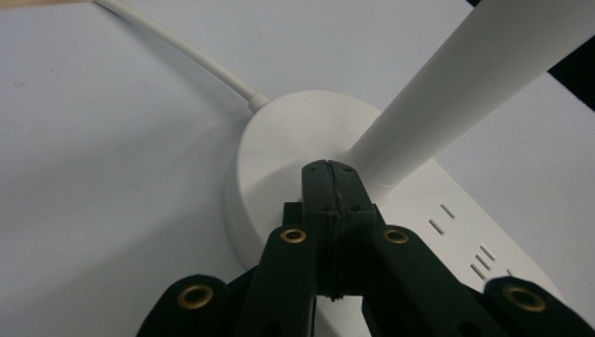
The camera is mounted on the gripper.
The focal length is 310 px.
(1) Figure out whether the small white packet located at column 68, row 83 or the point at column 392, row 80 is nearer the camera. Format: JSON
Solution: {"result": null}
(2) In terms of distance from the camera, does the point at column 477, row 187 exceed the stem located at column 456, row 84? Format: JSON
Solution: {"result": true}
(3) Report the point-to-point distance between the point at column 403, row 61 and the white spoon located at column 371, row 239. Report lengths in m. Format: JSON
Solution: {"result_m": null}
